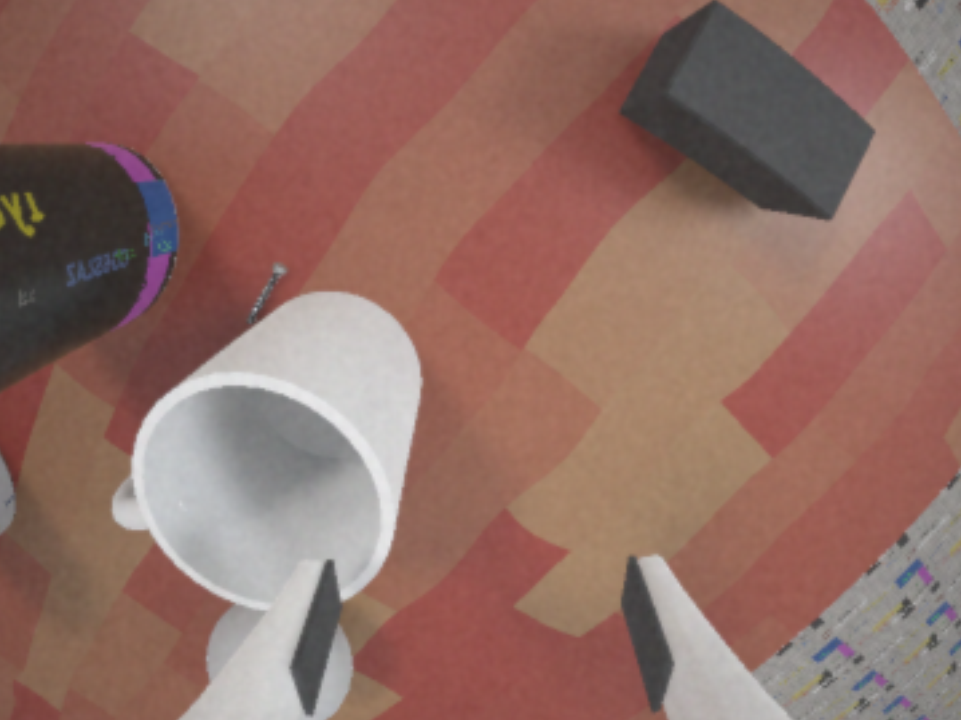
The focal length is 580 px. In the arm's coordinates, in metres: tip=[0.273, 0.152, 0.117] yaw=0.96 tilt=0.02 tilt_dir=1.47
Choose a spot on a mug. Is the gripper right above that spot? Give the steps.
Mug: pixel (279, 459)
Spot straight below the gripper: (474, 403)
Gap right in the image ≈ -0.074 m
Gap up in the image ≈ -0.013 m
Image right, in the arm's axes = (cos(yaw), sin(yaw)) = (cos(0.96), sin(0.96)) = (0.574, 0.819)
Image up, in the arm's axes = (-sin(yaw), cos(yaw)) = (-0.819, 0.574)
Move = gap right · image right + gap up · image up = -0.074 · (0.574, 0.819) + (-0.013) · (-0.819, 0.574) = (-0.032, -0.068) m
New position = tip + move = (0.273, 0.152) + (-0.032, -0.068) = (0.241, 0.084) m
Distance to move = √((-0.032)² + (-0.068)²) = 0.075 m
Lined up (within 0.02 m)? 0.075 ≥ 0.02, so no
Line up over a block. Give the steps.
Block: pixel (750, 113)
Spot straight below the gripper: (474, 403)
Gap right in the image ≈ 0.080 m
Gap up in the image ≈ 0.107 m
Image right, in the arm's axes = (cos(yaw), sin(yaw)) = (cos(0.96), sin(0.96)) = (0.574, 0.819)
Image up, in the arm's axes = (-sin(yaw), cos(yaw)) = (-0.819, 0.574)
Move = gap right · image right + gap up · image up = 0.080 · (0.574, 0.819) + 0.107 · (-0.819, 0.574) = (-0.042, 0.127) m
New position = tip + move = (0.273, 0.152) + (-0.042, 0.127) = (0.231, 0.279) m
Distance to move = √((-0.042)² + 0.127²) = 0.134 m
Lined up already (within 0.02 m)? 0.134 ≥ 0.02, so no
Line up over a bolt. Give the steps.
Bolt: pixel (277, 271)
Spot straight below the gripper: (474, 403)
Gap right in the image ≈ -0.071 m
Gap up in the image ≈ 0.056 m
Image right, in the arm's axes = (cos(yaw), sin(yaw)) = (cos(0.96), sin(0.96)) = (0.574, 0.819)
Image up, in the arm's axes = (-sin(yaw), cos(yaw)) = (-0.819, 0.574)
Move = gap right · image right + gap up · image up = -0.071 · (0.574, 0.819) + 0.056 · (-0.819, 0.574) = (-0.087, -0.026) m
New position = tip + move = (0.273, 0.152) + (-0.087, -0.026) = (0.186, 0.126) m
Distance to move = √((-0.087)² + (-0.026)²) = 0.091 m
Lined up already (within 0.02 m)? 0.091 ≥ 0.02, so no
